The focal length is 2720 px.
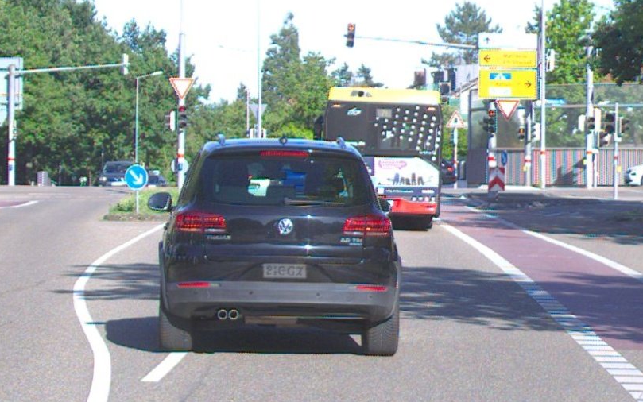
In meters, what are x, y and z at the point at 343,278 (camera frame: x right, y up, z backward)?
(0.17, -0.57, -20.05)

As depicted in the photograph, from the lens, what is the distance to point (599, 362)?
21062 millimetres

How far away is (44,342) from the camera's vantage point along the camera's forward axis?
22.6m

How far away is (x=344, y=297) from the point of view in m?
19.8

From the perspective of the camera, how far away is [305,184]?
20.1m

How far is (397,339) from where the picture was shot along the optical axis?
67.5 ft

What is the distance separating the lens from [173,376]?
62.0 feet

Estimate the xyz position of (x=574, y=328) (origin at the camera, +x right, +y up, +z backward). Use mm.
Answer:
(2362, -1184, -25412)

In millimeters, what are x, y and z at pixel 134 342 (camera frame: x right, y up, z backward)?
(-1519, -1138, -22254)

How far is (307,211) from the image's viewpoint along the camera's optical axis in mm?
19798

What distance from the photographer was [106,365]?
19.6 m

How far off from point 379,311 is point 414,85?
3815 centimetres

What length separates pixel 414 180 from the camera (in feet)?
190
